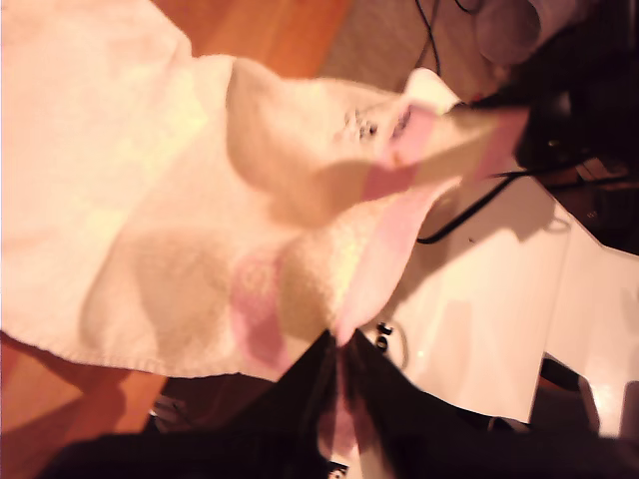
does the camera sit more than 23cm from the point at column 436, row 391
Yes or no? Yes.
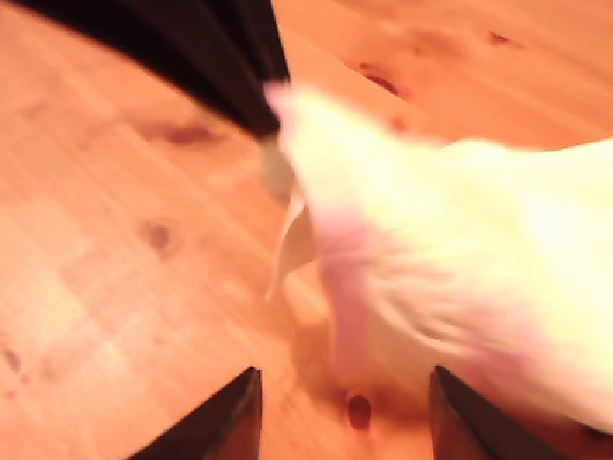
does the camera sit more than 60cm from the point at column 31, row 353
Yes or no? No.
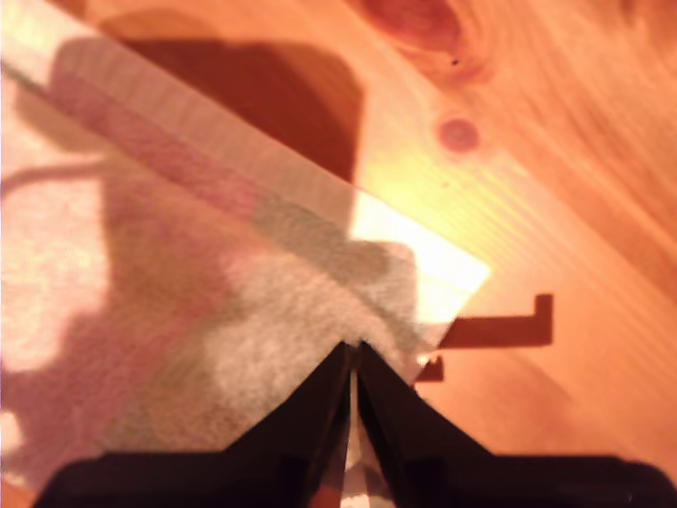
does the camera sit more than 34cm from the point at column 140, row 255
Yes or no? No.
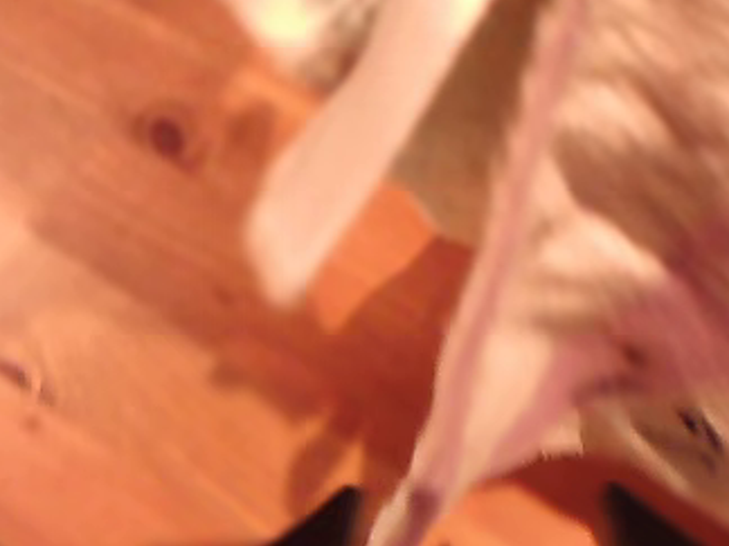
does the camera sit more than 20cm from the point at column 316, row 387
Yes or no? Yes.
